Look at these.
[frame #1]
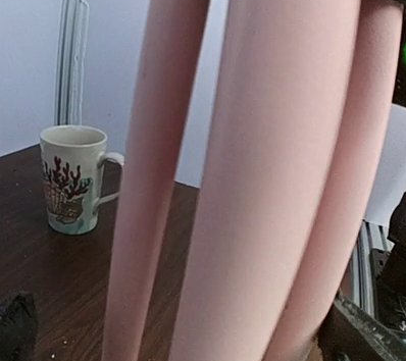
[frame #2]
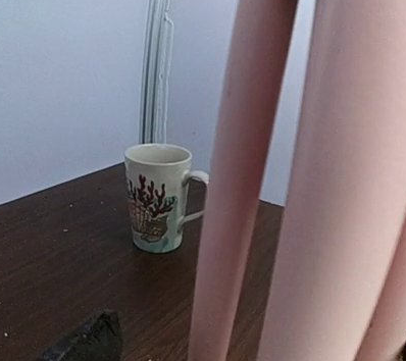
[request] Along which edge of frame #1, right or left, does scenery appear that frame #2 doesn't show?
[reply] right
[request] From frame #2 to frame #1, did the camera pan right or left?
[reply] right
